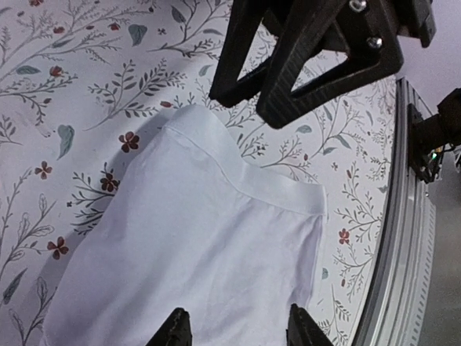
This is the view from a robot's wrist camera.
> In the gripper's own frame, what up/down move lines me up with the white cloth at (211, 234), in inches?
1.0 inches down
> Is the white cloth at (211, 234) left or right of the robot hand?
Left
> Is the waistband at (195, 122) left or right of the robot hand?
Left
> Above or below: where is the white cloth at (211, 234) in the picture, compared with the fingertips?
Above
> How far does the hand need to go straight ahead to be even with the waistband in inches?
About 4.9 inches
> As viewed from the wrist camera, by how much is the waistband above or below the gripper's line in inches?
1.9 inches up
